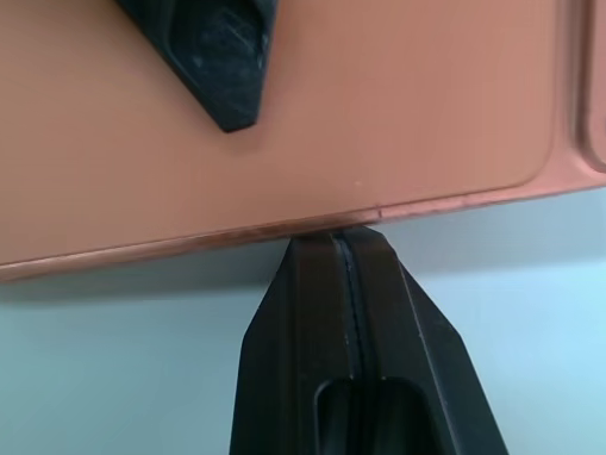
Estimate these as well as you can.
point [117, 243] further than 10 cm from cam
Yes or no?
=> No.
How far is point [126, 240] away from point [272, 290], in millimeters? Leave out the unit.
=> 28
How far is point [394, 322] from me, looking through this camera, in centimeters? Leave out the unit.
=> 6.5
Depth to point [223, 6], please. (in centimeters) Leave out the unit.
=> 6.7
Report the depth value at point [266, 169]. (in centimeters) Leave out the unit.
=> 8.2
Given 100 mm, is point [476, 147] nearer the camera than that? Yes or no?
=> Yes.
